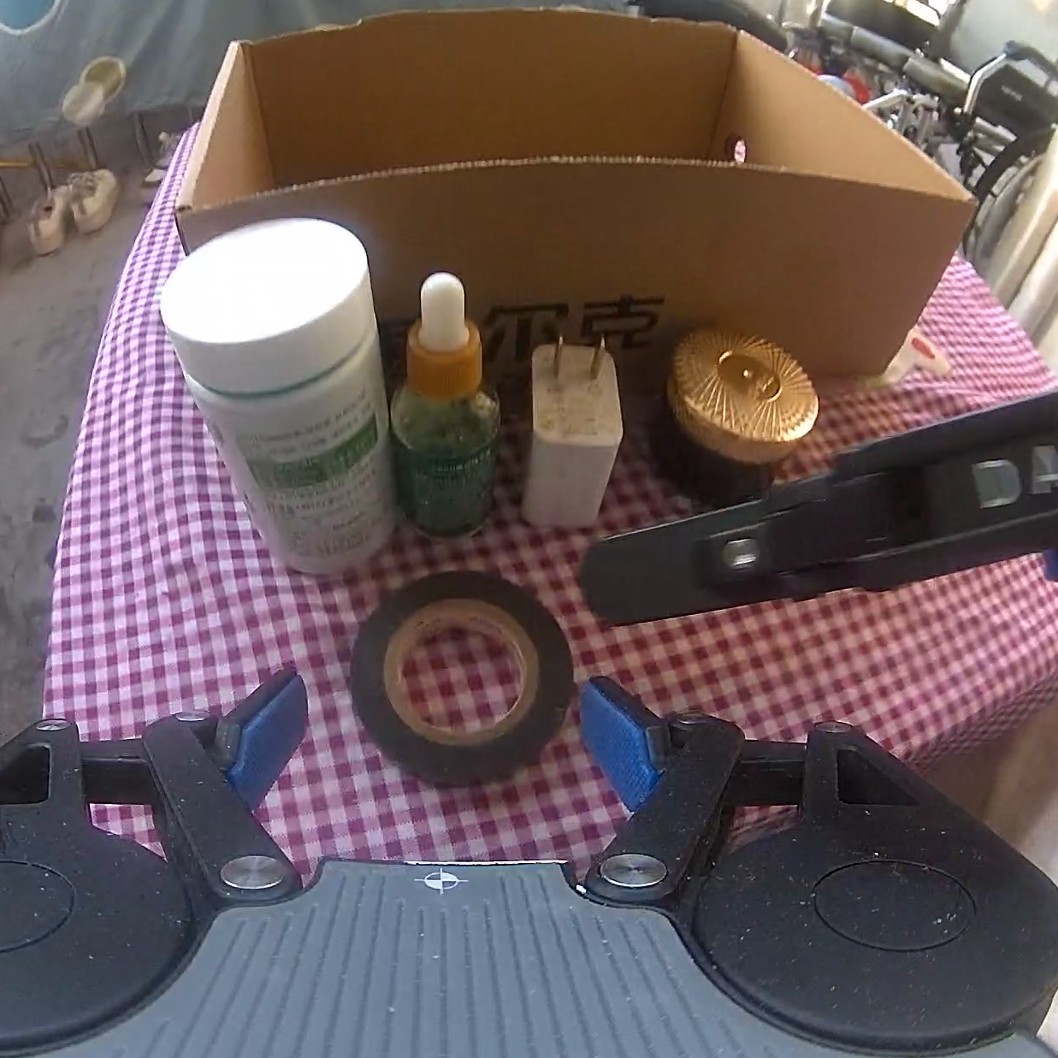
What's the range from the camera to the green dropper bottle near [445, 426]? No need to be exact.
7 inches
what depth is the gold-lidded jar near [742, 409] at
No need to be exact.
8 inches
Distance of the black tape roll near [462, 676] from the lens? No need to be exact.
7 inches
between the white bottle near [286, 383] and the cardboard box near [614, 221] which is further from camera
the cardboard box
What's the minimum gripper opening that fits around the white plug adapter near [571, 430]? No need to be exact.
1 inch
